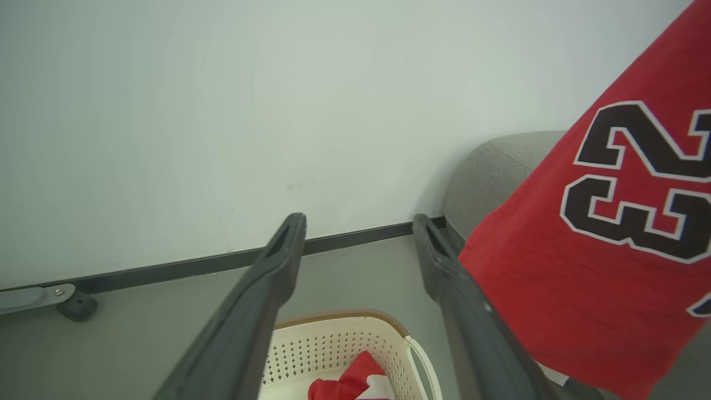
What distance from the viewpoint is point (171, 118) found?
41.3 cm

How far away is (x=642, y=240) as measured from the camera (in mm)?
166

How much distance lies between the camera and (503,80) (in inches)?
22.98

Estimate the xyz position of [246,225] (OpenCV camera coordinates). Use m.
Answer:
(-0.238, 0.028, 0.577)

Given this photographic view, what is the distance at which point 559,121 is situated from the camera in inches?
28.32

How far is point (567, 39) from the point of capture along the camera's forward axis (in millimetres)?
573

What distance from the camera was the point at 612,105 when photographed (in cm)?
18.3

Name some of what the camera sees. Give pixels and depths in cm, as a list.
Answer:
- hanging jersey [600,266]: 18.8 cm
- basket [344,339]: 43.3 cm
- seat [494,172]: 53.9 cm

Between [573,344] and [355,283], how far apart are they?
464mm

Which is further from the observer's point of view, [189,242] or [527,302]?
[189,242]

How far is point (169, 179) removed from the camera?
465 mm

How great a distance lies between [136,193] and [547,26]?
2.855 feet

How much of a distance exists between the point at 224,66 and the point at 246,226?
12.33 inches

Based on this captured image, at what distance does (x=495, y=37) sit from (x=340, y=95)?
0.337 metres

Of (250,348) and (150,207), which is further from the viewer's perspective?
(150,207)

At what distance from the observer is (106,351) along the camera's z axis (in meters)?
0.452

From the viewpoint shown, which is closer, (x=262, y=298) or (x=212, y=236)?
(x=262, y=298)

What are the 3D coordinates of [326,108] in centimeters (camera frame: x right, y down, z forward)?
(-5.6, -19.1, 49.2)
